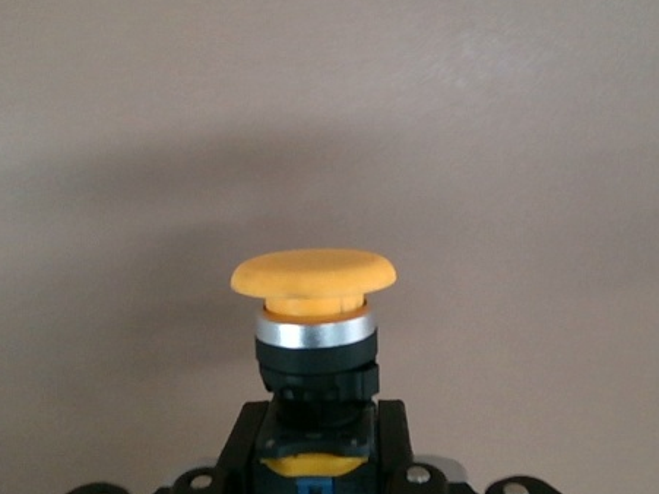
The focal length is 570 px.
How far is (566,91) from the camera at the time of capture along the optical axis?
0.988 ft

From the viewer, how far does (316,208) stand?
0.32 metres

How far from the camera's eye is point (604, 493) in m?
0.36

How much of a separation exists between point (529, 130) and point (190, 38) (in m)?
0.19

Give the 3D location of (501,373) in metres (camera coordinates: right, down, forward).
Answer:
(0.104, 0.076, 0.338)

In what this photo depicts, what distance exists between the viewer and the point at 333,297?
5.39 inches

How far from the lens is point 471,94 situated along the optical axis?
0.991 ft

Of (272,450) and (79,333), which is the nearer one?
(272,450)

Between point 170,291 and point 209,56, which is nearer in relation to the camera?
point 209,56

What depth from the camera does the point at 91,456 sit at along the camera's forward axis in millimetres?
353

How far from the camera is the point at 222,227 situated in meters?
0.32

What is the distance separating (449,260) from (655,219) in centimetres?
12.3

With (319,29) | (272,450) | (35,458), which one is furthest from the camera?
(35,458)

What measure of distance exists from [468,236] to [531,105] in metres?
0.08

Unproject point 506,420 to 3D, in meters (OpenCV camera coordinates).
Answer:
(0.109, 0.106, 0.345)

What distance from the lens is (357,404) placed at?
14.3 cm

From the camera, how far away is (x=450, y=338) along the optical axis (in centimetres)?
33.3

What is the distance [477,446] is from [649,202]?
0.587 ft

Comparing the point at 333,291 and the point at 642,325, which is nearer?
the point at 333,291

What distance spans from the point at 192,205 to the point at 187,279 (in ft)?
0.14

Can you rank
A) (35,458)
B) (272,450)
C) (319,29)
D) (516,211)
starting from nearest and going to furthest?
(272,450) < (319,29) < (516,211) < (35,458)

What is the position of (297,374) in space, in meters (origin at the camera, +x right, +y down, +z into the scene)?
(-0.007, 0.030, 0.136)

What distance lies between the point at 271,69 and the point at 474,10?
4.44 inches
